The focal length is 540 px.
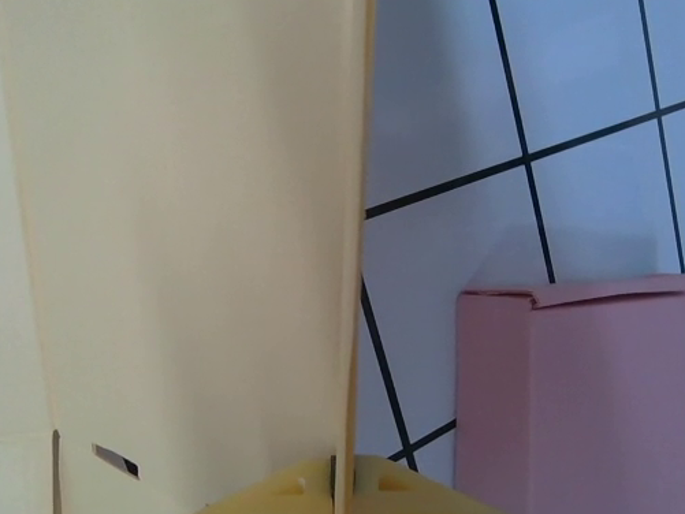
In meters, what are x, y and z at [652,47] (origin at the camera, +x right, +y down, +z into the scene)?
(0.163, -0.110, 0.292)

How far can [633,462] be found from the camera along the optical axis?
22.6cm

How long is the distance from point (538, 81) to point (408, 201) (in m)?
0.092

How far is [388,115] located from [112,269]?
12.8 cm

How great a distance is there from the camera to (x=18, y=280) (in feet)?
0.489

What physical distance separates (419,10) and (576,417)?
17.4cm

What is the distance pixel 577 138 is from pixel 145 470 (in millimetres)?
240

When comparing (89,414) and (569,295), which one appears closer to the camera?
(89,414)

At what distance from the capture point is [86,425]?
14.6 centimetres

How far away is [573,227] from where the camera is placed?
26.7 centimetres

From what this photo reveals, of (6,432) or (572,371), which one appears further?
(572,371)

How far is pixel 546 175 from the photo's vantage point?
258 millimetres

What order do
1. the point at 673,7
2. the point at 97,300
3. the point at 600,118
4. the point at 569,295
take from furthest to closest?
the point at 673,7, the point at 600,118, the point at 569,295, the point at 97,300

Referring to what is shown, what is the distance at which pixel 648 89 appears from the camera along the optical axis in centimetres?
29.1

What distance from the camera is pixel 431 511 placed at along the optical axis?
69 mm

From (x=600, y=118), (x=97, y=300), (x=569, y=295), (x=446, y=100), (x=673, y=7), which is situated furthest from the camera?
(x=673, y=7)

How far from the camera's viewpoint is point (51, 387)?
153 mm

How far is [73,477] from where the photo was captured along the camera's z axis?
0.153 metres

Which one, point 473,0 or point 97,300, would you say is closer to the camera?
point 97,300

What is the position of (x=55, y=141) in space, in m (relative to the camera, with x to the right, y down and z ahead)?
(-0.074, -0.030, 0.138)

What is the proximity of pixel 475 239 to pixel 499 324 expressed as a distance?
4.3 cm

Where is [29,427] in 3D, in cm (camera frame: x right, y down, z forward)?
(-9.2, 5.0, 15.2)

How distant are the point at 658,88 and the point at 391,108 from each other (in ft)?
0.556
